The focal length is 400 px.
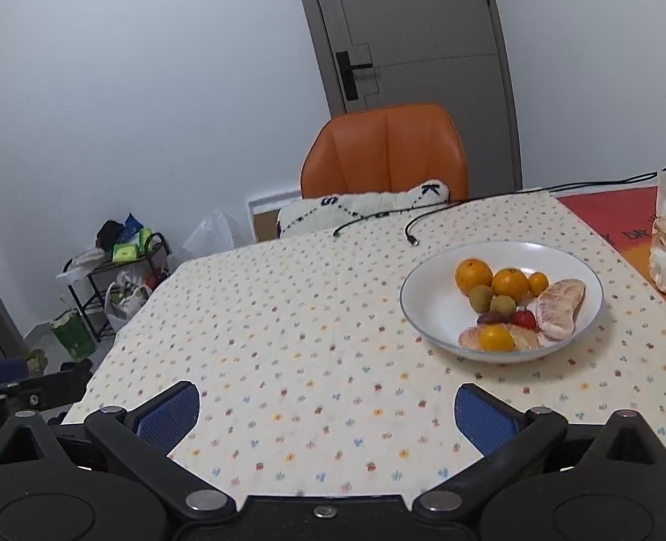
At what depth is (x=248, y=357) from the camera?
426mm

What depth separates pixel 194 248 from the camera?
176.8 centimetres

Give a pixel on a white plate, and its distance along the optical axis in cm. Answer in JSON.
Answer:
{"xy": [425, 305], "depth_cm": 40.7}

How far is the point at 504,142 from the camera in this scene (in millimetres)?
1769

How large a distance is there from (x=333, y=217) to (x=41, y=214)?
200.6 cm

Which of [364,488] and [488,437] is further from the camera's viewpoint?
[364,488]

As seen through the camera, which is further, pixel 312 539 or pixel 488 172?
pixel 488 172

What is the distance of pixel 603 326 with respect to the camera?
328 mm

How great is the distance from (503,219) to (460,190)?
36.0 cm

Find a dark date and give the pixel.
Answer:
[489, 317]

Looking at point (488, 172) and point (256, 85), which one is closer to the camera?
point (256, 85)

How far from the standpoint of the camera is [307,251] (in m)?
0.655

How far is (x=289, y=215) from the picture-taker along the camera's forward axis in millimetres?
1093

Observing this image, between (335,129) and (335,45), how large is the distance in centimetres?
77.6

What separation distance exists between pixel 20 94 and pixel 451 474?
8.566 feet

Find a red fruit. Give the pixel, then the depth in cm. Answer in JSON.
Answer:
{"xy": [524, 319], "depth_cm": 33.6}

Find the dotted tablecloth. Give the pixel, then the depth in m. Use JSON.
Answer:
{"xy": [303, 343], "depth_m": 0.426}

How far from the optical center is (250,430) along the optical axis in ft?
1.067

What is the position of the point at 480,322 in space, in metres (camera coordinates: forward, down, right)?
(0.358, 0.047, 0.139)

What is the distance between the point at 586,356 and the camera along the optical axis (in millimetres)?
303

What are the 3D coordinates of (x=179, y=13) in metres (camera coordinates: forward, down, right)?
(1.517, -1.236, -0.719)
